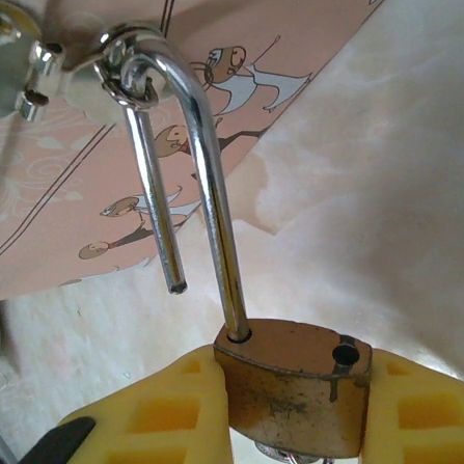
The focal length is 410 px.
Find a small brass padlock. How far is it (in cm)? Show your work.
Location: (297, 380)
Opposite edges: (225, 379), (367, 397)
Size in pixels = √((367 − 225)² + (397 − 379)²) = 143 px
True size ≈ 2.8 cm
Distance from the camera = focal length × true size / size in pixels = 410 × 2.8 / 143 = 8.0 cm
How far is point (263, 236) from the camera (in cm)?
13.4
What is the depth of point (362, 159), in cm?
10.7
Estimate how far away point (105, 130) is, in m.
0.092
